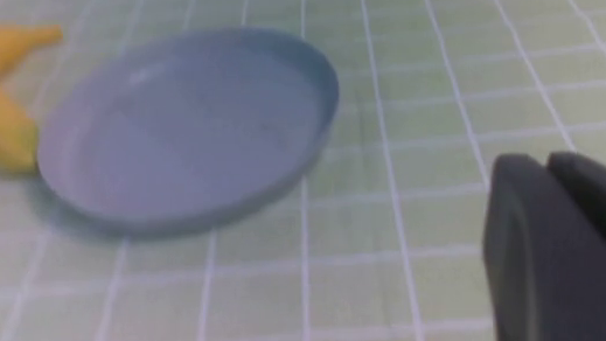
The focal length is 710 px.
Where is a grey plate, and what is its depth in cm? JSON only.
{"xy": [199, 126], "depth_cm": 45.0}
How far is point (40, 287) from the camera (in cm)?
36.2
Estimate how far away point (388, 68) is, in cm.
48.0
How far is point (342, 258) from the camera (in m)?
0.348
